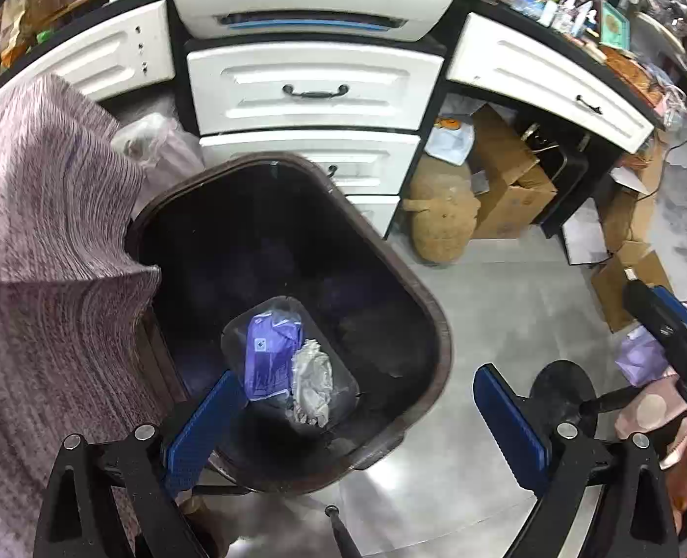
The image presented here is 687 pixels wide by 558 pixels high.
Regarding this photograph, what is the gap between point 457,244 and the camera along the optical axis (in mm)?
811

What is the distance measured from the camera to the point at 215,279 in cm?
39.9

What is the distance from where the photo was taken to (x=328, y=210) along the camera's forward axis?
290mm

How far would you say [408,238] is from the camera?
944 millimetres

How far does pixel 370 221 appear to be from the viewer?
29.84 inches

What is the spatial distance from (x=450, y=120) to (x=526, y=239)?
598 mm

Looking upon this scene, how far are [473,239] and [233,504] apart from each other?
1083 mm

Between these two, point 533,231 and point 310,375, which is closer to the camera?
point 310,375

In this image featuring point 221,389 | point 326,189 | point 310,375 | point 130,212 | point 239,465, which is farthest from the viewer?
point 310,375

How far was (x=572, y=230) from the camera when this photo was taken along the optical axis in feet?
3.367

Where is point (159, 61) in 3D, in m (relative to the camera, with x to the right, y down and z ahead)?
(-0.295, -0.344, 0.315)

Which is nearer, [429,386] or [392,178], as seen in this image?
[429,386]

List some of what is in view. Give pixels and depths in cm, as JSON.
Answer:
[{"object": "dark bin", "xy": [442, 348], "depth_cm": 21.5}]

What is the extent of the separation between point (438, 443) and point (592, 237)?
118.2 cm

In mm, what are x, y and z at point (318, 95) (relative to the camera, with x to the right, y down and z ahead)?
(-44, -309, 440)

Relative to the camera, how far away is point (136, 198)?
19.3cm

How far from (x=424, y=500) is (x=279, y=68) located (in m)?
0.951

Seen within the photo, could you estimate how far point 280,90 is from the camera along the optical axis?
0.432m
